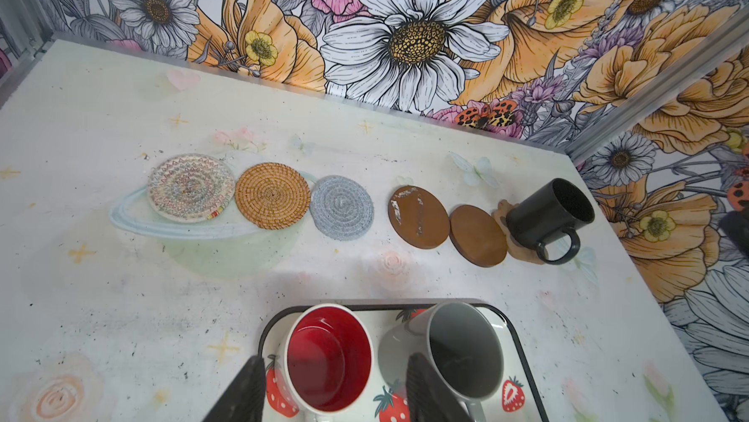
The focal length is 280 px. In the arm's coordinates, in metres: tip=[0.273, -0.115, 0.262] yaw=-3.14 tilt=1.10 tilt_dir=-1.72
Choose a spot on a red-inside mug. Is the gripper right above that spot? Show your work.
Red-inside mug: pixel (320, 383)
Spot straight below the gripper: (265, 409)
Gap right in the picture ≈ 0.055 m
Gap up in the picture ≈ 0.023 m
Picture right, in the arm's axes = (cos(yaw), sin(yaw)) = (cos(-3.14), sin(-3.14)) = (-1.000, -0.002)
Picture up, in the arm's axes = (-sin(yaw), cos(yaw)) = (0.002, -1.000)
Move = gap right × picture right + gap up × picture up = 0.055 × (-1.000, -0.002) + 0.023 × (0.002, -1.000) = (-0.055, -0.023) m
Goal = tip + move = (0.273, -0.115) + (-0.055, -0.023) = (0.218, -0.138) m
Distance to move = √((-0.055)² + (-0.023)²) = 0.060 m
Lined up (within 0.02 m)? 0.060 ≥ 0.02, so no
